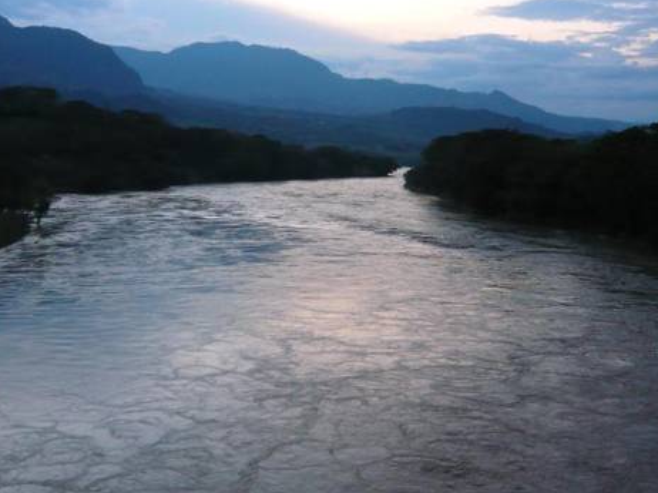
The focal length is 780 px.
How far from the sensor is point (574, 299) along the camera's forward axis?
3003cm

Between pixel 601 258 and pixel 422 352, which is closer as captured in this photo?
pixel 422 352

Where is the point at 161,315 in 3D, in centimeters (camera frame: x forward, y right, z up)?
(2566, -554, -229)

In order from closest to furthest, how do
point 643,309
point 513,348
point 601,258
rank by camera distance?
1. point 513,348
2. point 643,309
3. point 601,258

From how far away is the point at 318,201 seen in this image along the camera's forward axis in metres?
78.1

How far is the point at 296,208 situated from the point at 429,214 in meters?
11.6

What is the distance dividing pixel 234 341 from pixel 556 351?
357 inches

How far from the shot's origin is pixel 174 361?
20203mm

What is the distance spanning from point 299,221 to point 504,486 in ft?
147

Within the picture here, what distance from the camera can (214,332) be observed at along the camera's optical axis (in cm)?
2342

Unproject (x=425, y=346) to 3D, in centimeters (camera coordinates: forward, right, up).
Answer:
(2217, 270, -283)

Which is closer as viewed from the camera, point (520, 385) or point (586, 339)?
point (520, 385)

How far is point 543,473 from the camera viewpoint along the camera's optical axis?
1359 centimetres

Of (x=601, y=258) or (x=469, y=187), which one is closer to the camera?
(x=601, y=258)

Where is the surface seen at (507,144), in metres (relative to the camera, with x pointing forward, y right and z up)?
(71.08, 16.21, 9.25)

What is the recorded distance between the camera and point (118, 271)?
34016 mm

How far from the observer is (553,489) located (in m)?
13.0

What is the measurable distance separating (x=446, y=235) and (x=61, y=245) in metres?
24.0

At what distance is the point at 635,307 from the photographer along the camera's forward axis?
2887cm

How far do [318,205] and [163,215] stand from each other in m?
17.5

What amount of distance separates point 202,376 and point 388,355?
204 inches

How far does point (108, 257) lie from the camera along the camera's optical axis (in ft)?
125

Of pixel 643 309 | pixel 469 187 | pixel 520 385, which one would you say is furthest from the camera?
pixel 469 187
